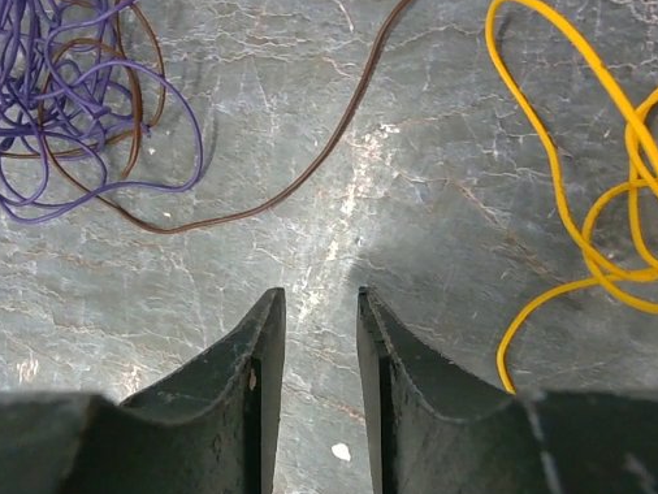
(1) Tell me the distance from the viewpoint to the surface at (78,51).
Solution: Estimated at 0.206 m.
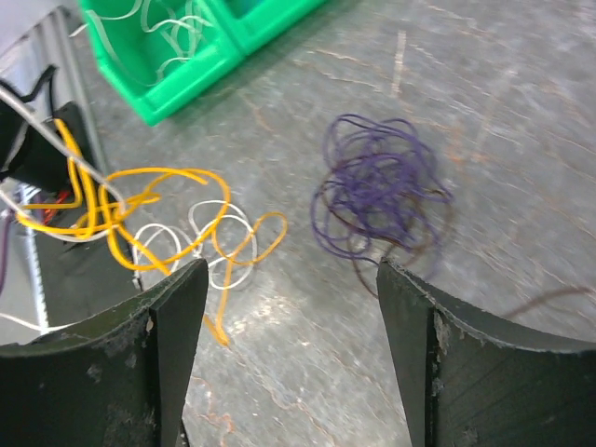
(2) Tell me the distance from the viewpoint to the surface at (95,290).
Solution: Estimated at 0.366 m.
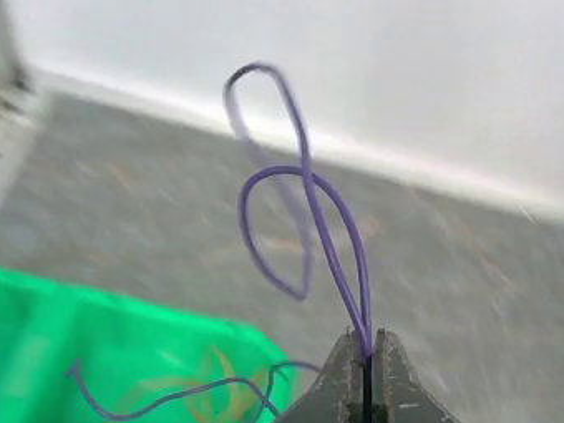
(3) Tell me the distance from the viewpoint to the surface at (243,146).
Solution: Estimated at 0.698 m.
